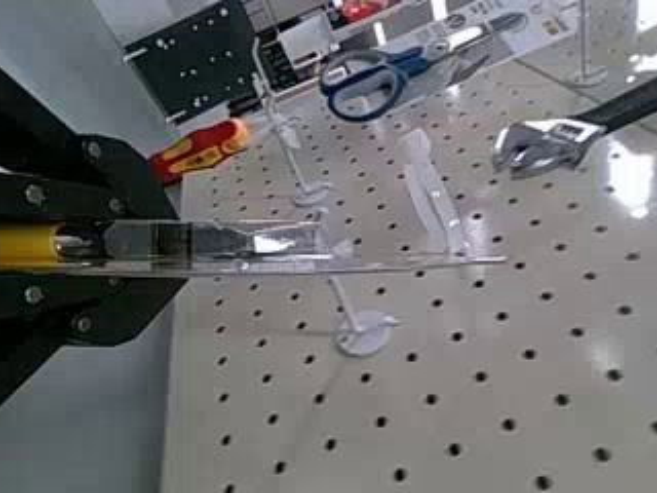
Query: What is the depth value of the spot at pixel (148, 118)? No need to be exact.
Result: Around 426 cm.
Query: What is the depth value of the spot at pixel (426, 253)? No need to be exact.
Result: Around 31 cm.
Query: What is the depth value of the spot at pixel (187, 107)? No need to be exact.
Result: Around 462 cm.
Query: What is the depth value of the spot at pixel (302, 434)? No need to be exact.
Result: Around 24 cm.
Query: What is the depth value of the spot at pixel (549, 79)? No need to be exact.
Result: Around 42 cm.
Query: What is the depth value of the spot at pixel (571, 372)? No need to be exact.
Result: Around 21 cm.
